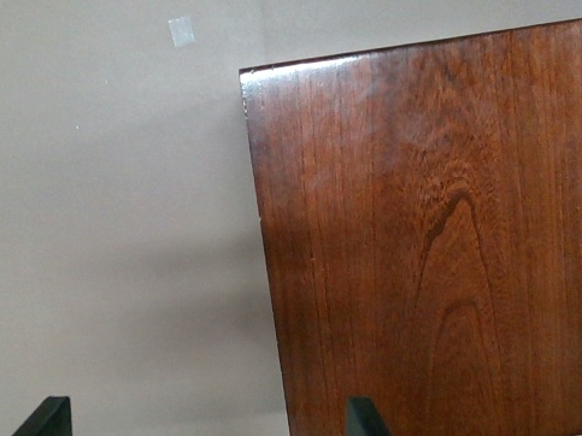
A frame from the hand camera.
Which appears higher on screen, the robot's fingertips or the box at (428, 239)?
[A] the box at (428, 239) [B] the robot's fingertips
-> [A] the box at (428, 239)
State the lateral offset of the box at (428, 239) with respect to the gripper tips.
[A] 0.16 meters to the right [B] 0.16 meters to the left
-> [A] 0.16 meters to the right
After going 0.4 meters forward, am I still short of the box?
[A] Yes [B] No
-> [B] No
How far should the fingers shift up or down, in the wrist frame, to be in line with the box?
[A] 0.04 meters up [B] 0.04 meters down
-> [A] 0.04 meters up
